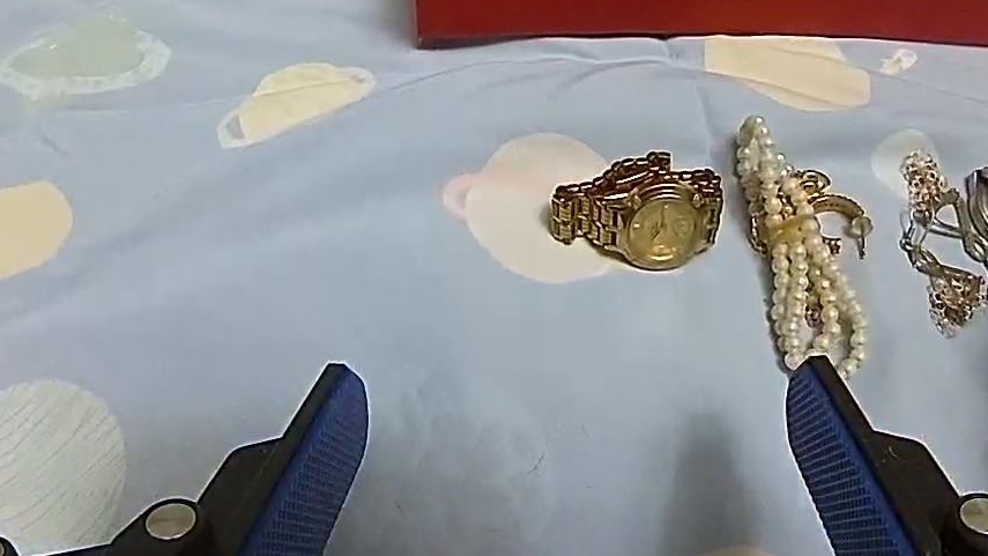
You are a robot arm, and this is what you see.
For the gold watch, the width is 1.4 inches.
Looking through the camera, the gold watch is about 6.3 inches away.
